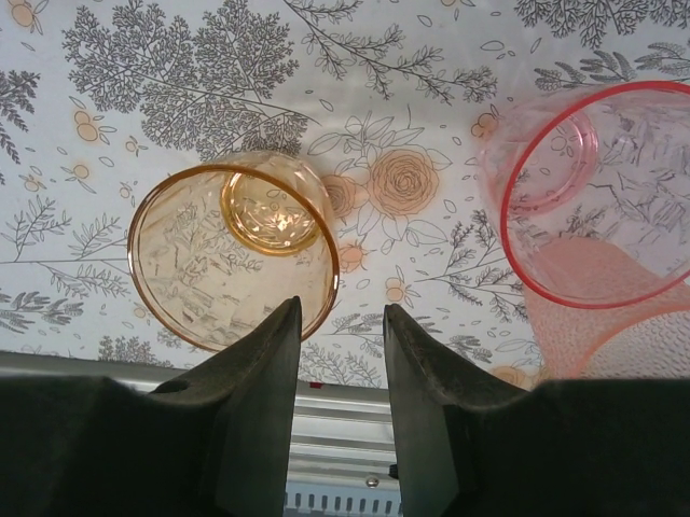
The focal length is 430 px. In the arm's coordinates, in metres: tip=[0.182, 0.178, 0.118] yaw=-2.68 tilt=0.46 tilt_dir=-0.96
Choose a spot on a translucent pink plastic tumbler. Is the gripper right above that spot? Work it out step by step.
Translucent pink plastic tumbler: pixel (585, 180)
Spot straight below the gripper: (358, 215)
Gap right in the picture ≈ 0.127 m
Gap up in the picture ≈ 0.023 m
Picture right, in the arm's axes = (cos(yaw), sin(yaw)) = (cos(-2.68), sin(-2.68)) = (-0.895, -0.445)
Picture up, in the arm's axes = (-sin(yaw), cos(yaw)) = (0.445, -0.895)
Move = gap right · picture right + gap up · picture up = 0.127 · (-0.895, -0.445) + 0.023 · (0.445, -0.895) = (-0.103, -0.077) m
New position = tip + move = (0.182, 0.178) + (-0.103, -0.077) = (0.079, 0.101) m
Length of the move = √((-0.103)² + (-0.077)²) = 0.129 m
Lined up (within 0.02 m)? 0.129 ≥ 0.02, so no
